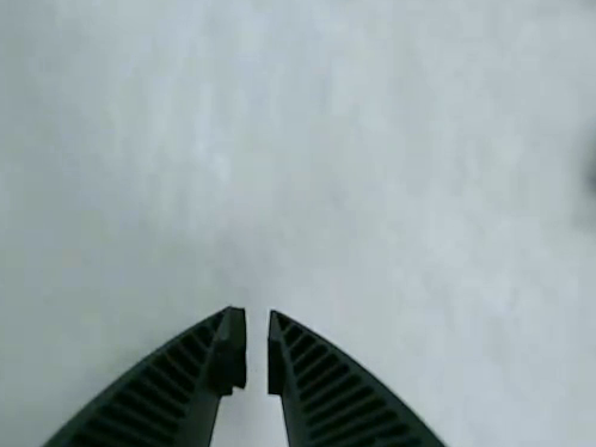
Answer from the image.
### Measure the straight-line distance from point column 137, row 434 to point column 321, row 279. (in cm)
Approximately 6.2 centimetres.

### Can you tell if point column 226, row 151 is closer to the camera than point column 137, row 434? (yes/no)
No.

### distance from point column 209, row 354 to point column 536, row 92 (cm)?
Approximately 9.8 centimetres.

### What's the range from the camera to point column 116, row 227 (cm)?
Approximately 14.1 centimetres.

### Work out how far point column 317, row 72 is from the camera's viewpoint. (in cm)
Approximately 13.8 centimetres.

